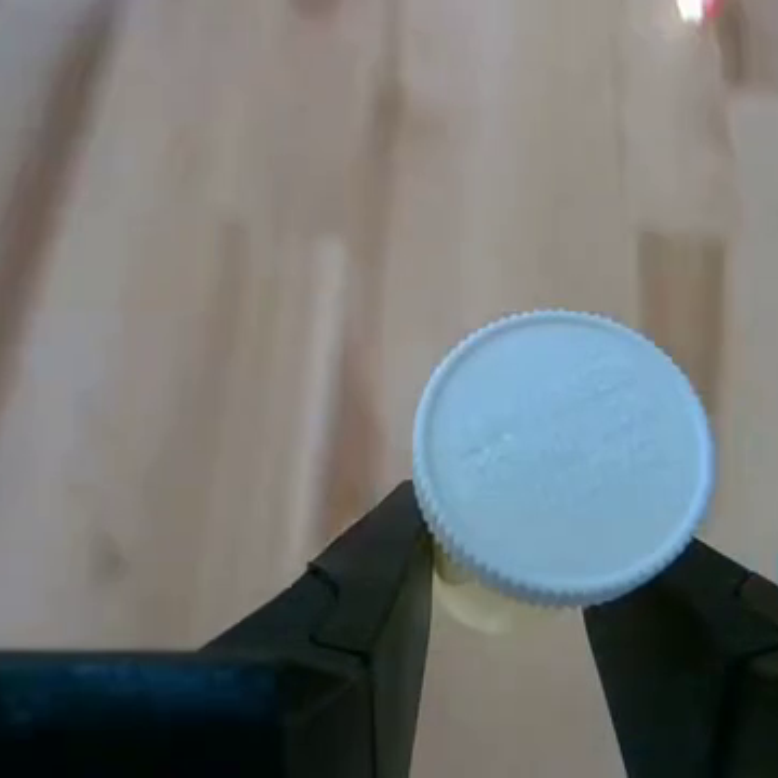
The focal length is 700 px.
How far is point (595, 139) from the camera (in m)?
0.25
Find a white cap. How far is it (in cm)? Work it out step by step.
Position in the image: (565, 463)
Edges: (413, 459), (712, 459)
Span in pixels = 712 - 413 = 299 px
Real span ≈ 2.9 cm
Depth = focal length × real span / span in pixels = 700 × 2.9 / 299 = 6.8 cm
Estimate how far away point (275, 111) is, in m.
0.24
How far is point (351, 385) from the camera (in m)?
0.20
